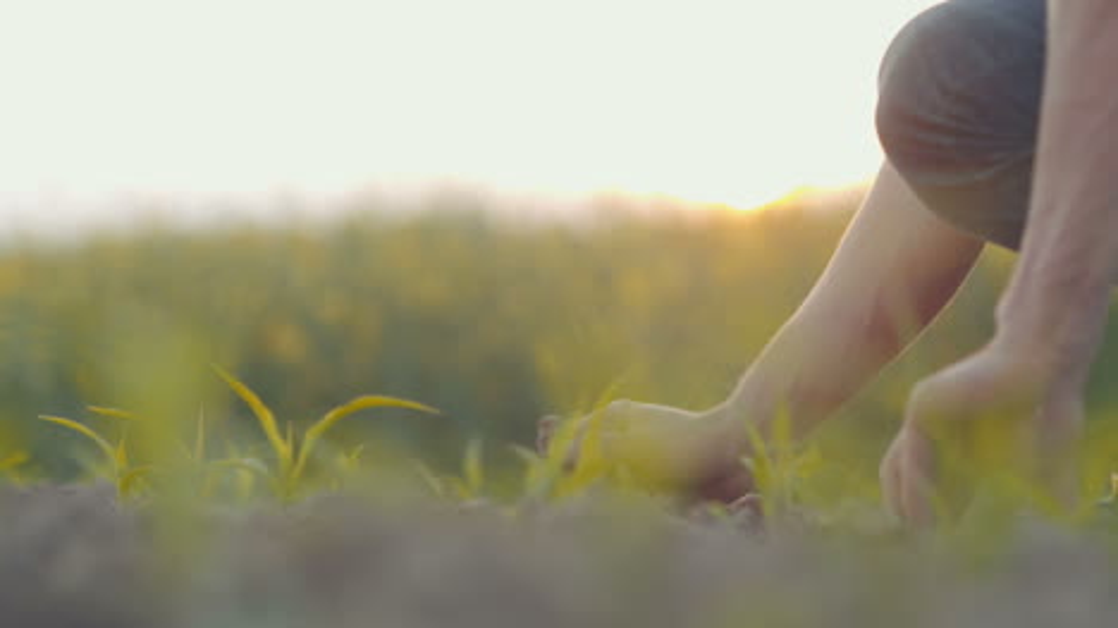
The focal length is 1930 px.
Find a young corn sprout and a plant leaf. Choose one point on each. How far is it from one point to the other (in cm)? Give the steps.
Young corn sprout: at (304, 442), depth ≈ 144.5 cm
Plant leaf: at (342, 414), depth ≈ 150.5 cm
Offset in the image plane ≈ 2.9 cm
Depth offset = 150.5 − 144.5 = 6.0 cm
Straight-line distance = √(offset in the image plane² + depth offset²) = √(2.9² + 6.0²) = 6.7 cm
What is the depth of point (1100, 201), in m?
1.259
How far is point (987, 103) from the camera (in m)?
1.599
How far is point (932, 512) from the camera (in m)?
1.296
